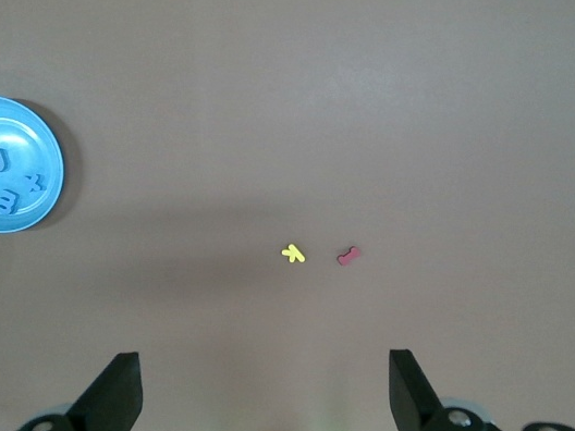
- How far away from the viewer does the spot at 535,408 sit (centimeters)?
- ~69.9 centimeters
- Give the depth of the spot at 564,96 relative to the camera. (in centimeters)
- ~60.1 centimeters
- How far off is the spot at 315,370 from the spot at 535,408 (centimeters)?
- ~37.5 centimeters
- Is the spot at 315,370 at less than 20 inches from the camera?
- Nope
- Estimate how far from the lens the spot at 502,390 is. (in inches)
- ~27.3 inches
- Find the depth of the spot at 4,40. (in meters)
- ~0.598 meters
